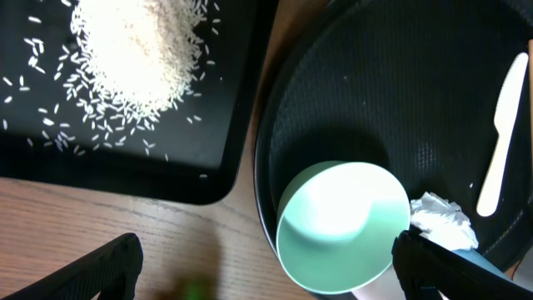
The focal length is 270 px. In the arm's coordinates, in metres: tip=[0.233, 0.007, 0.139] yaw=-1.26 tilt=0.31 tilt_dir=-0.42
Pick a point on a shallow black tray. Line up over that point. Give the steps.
Shallow black tray: at (193, 179)
Where the gripper would land: (235, 159)
Gap right in the picture ≈ -0.034 m
Gap up in the picture ≈ -0.024 m
Picture right, in the arm's axes = (cos(yaw), sin(yaw)) = (cos(-1.26), sin(-1.26)) = (0.306, -0.952)
Picture up, in the arm's axes = (-sin(yaw), cos(yaw)) = (0.952, 0.306)
Move = gap right × picture right + gap up × picture up = -0.034 × (0.306, -0.952) + (-0.024) × (0.952, 0.306) = (-0.033, 0.025) m
New position = tip + move = (0.233, 0.007) + (-0.033, 0.025) = (0.200, 0.032) m
Length of the move = √((-0.033)² + 0.025²) = 0.041 m
Already lined up (within 0.02 m)? 0.041 ≥ 0.02, so no
